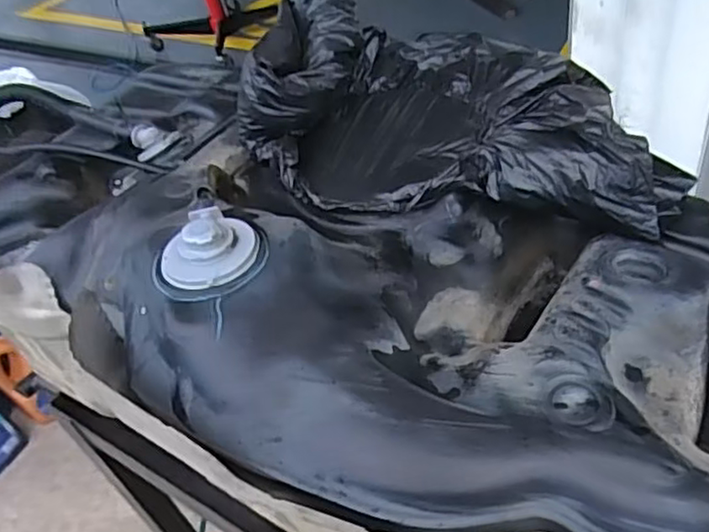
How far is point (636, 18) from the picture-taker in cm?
142.0

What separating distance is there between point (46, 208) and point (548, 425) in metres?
0.555

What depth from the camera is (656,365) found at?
50.6cm

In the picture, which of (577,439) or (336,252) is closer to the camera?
(577,439)

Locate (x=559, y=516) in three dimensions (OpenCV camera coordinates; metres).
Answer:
(0.131, 0.160, 0.406)

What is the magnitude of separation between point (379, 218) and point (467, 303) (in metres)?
0.105

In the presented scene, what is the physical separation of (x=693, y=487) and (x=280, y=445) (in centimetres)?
26.5

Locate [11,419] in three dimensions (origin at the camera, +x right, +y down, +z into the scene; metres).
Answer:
(-0.920, 0.417, 1.913)

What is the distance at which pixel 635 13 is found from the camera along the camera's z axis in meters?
1.416

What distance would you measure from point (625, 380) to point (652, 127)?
1.189 metres

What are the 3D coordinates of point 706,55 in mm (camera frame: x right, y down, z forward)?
(837, -504, 1463)

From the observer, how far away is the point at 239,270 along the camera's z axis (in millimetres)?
459

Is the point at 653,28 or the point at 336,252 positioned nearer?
the point at 336,252

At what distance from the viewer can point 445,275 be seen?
554mm

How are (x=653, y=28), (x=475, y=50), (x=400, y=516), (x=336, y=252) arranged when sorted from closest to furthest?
(x=400, y=516) → (x=336, y=252) → (x=475, y=50) → (x=653, y=28)

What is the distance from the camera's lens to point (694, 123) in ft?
5.028

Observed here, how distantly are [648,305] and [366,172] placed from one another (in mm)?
262

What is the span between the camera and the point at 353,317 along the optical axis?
18.86 inches

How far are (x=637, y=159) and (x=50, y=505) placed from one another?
180.2cm

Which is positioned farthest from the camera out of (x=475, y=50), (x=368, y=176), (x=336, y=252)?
(x=475, y=50)

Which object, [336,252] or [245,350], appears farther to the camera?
[336,252]

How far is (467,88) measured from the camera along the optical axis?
0.640m

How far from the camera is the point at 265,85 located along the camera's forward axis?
1.838ft
